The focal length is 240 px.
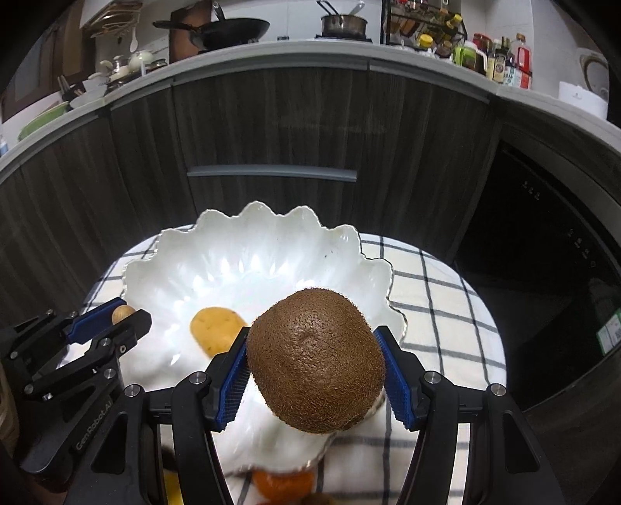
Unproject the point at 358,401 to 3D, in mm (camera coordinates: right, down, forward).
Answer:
(16, 48, 76)

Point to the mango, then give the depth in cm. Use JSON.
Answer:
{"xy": [215, 330], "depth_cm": 19.5}

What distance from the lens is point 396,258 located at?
1.073 ft

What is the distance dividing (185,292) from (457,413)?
0.941 feet

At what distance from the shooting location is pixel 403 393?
67 mm

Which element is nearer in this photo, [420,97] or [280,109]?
[420,97]

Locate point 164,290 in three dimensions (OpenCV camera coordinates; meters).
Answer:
(-0.176, 0.027, 0.241)

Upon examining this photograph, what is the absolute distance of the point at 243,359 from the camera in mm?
94

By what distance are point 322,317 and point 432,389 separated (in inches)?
1.88

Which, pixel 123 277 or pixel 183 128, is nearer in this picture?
pixel 123 277

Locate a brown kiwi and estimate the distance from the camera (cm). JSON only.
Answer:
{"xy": [316, 359], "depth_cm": 7.8}

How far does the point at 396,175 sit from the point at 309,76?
0.382 m

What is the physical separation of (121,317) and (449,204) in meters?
0.835

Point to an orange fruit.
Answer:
[283,484]

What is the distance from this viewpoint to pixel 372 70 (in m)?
0.441

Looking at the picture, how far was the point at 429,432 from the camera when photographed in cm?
4.8

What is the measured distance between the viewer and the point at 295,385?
0.247 feet

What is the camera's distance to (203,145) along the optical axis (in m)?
0.649

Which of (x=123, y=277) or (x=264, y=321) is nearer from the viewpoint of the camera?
(x=264, y=321)

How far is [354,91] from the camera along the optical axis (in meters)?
0.495
